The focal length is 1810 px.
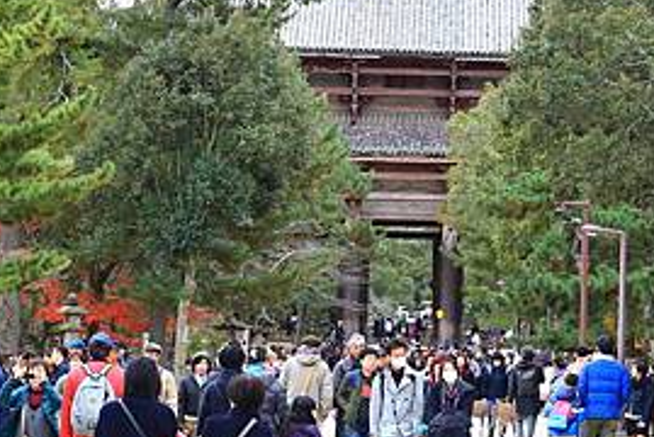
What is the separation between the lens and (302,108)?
128ft

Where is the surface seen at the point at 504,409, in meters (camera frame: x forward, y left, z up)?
(34.92, -3.45, -3.71)

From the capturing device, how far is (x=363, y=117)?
61.8 m

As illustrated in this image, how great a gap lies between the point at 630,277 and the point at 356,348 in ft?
73.6

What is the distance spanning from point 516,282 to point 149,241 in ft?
42.5

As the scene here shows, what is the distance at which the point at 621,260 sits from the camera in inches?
1581

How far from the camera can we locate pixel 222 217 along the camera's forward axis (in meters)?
37.2

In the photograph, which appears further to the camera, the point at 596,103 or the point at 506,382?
the point at 596,103

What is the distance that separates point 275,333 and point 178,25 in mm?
31443

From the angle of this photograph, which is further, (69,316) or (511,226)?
(511,226)

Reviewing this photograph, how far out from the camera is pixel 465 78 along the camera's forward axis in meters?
63.2

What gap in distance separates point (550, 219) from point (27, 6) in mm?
19880

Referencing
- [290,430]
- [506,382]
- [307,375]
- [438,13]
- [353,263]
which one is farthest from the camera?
[438,13]

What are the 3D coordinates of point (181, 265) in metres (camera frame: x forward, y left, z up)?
(37.31, 2.99, -0.98)

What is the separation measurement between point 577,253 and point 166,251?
518 inches

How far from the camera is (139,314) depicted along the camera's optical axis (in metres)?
39.9

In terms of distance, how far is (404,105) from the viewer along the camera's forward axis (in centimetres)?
6258

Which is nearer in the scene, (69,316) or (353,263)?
(69,316)

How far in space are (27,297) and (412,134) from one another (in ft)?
76.6

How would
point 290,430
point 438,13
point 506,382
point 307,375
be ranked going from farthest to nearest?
1. point 438,13
2. point 506,382
3. point 307,375
4. point 290,430

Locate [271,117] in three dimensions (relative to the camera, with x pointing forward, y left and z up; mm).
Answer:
(37603, 1154, 2089)

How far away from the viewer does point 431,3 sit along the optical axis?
66.8 m

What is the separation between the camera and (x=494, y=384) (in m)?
33.4
